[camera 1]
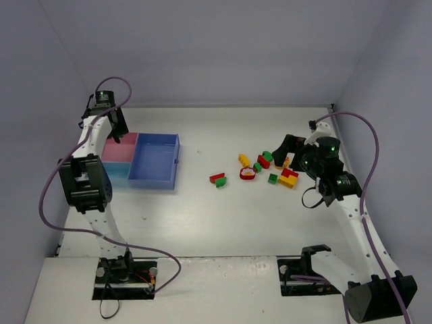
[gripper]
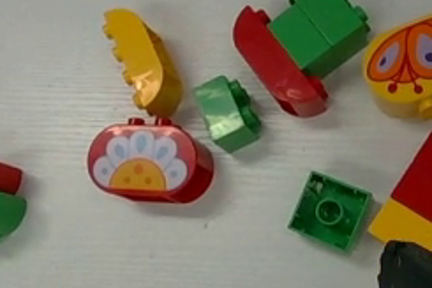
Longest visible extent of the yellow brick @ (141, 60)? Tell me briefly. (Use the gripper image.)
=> From one end to the other, the yellow brick @ (141, 60) is roughly 66 millimeters.
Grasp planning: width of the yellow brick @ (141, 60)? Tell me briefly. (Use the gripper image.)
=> The estimated width of the yellow brick @ (141, 60) is 29 millimeters.
